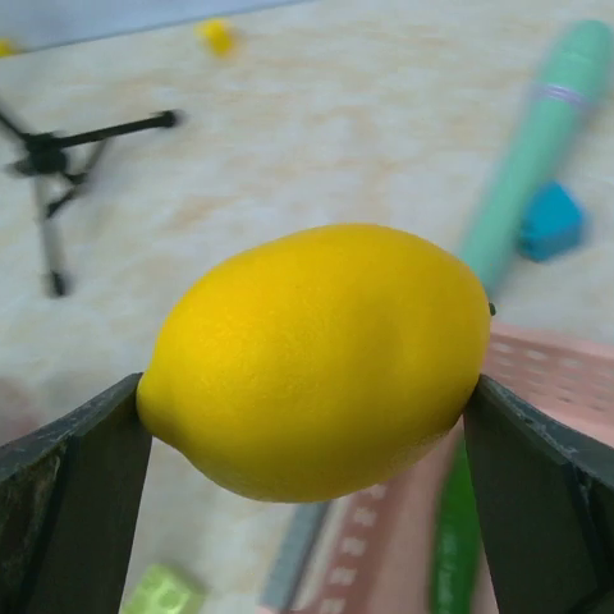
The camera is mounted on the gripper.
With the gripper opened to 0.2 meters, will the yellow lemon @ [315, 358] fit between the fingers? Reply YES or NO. YES
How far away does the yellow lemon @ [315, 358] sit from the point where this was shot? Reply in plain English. The photo places the yellow lemon @ [315, 358] at a depth of 0.106 meters.
